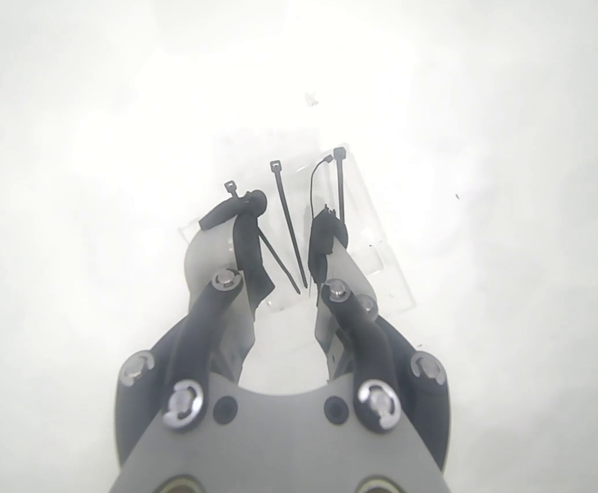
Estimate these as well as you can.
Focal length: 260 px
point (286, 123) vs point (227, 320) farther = point (286, 123)
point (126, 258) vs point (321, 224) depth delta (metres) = 0.05
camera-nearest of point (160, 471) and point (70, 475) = point (160, 471)
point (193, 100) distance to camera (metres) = 0.14
